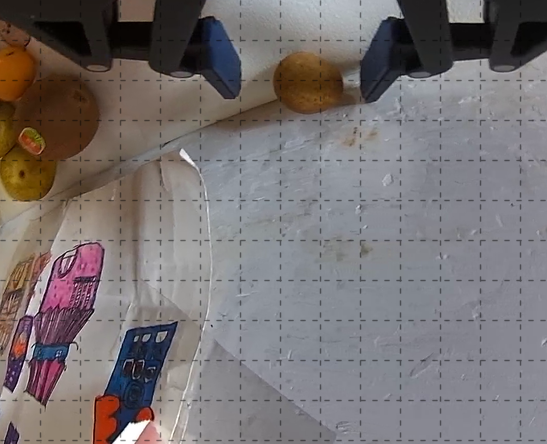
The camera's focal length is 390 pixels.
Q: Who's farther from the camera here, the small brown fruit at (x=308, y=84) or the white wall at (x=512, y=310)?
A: small brown fruit
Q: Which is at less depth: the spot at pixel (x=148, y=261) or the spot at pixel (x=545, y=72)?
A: spot at pixel (x=545, y=72)
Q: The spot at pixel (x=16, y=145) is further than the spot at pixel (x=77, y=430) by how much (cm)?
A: 10.4
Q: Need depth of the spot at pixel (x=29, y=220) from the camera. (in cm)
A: 39.1
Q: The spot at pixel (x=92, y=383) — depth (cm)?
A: 16.3
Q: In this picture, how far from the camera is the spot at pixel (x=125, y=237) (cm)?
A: 19.9
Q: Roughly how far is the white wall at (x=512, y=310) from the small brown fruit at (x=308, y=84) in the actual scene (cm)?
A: 11.3
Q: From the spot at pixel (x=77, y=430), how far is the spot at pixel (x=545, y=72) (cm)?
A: 25.3
